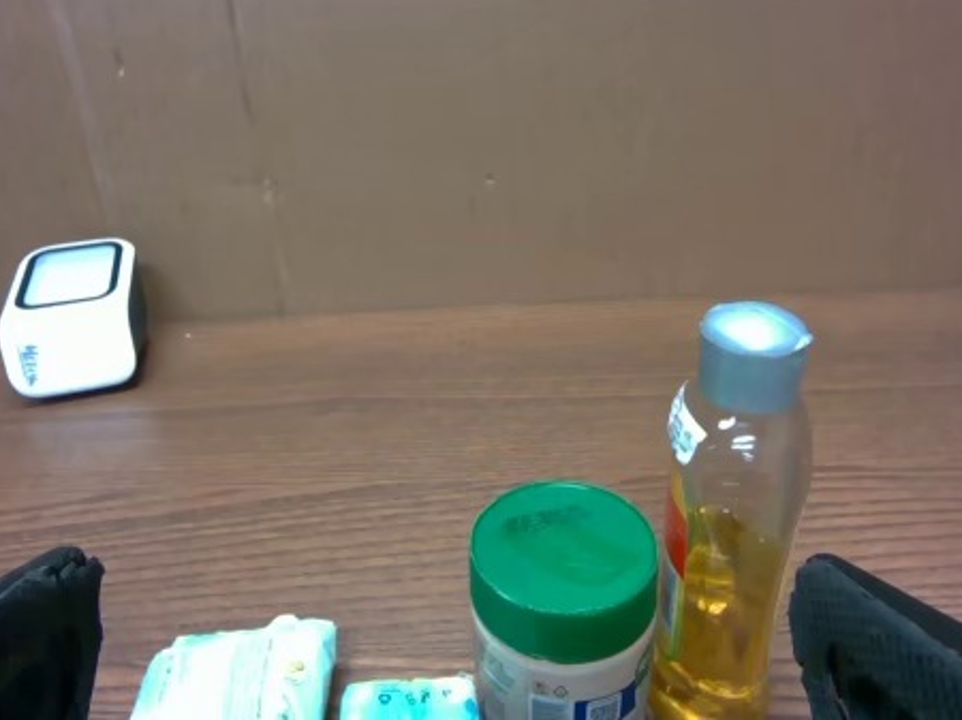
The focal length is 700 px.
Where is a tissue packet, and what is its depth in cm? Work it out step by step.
Location: (255, 674)
Endpoints: (148, 667), (332, 667)
Span in pixels = 332 − 148 = 184 px
Physical span ≈ 7.0 cm
Depth = focal length × physical span / span in pixels = 700 × 7.0 / 184 = 26.6 cm
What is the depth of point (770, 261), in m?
0.615
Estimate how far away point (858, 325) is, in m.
0.557
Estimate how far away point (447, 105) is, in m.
0.562
